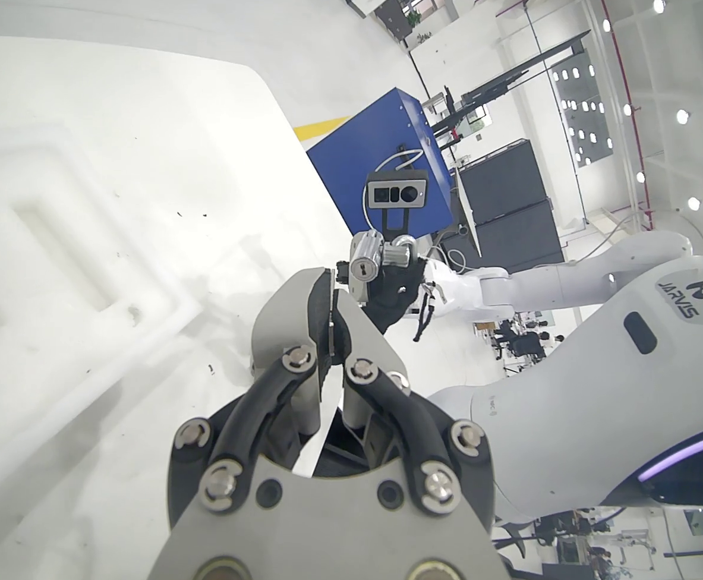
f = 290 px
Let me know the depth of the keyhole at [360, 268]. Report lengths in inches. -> Approx. 7 in.
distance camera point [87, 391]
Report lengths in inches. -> Approx. 7 in.
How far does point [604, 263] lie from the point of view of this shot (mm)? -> Approx. 504 mm.
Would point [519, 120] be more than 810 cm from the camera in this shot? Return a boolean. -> False
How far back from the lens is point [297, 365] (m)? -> Approx. 0.09 m.
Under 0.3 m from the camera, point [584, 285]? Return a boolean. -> False
